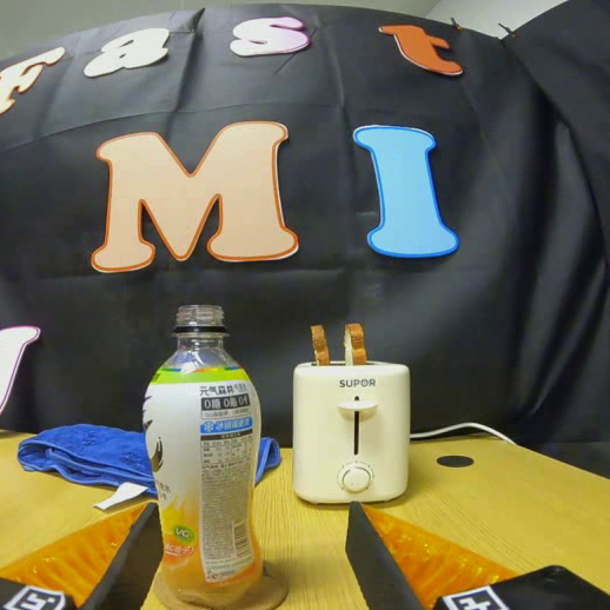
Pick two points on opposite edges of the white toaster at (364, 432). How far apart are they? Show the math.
Real size ≈ 12.3 cm
Endpoints: (293, 432), (409, 432)
Size in pixels = 409 - 293 = 116 px
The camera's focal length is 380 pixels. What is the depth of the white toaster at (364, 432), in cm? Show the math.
Distance = focal length × real size / size in pixels = 380 × 12.3 / 116 = 40.3 cm
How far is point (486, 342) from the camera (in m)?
0.664
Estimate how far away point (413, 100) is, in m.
0.656
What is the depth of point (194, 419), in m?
0.170
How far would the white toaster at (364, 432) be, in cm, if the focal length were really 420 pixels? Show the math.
Distance = focal length × real size / size in pixels = 420 × 12.3 / 116 = 44.5 cm
